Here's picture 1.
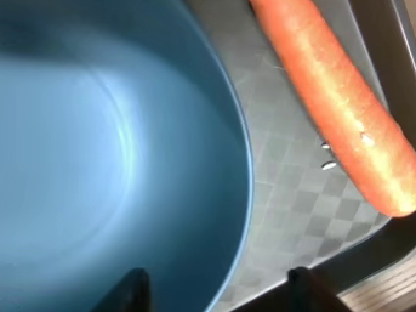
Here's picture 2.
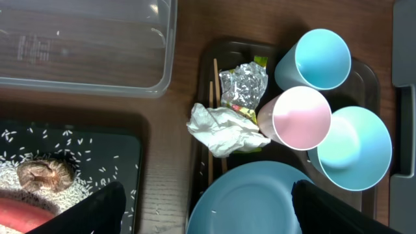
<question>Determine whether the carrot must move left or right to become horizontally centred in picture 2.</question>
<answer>Right</answer>
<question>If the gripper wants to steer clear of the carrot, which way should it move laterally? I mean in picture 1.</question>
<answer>Left</answer>
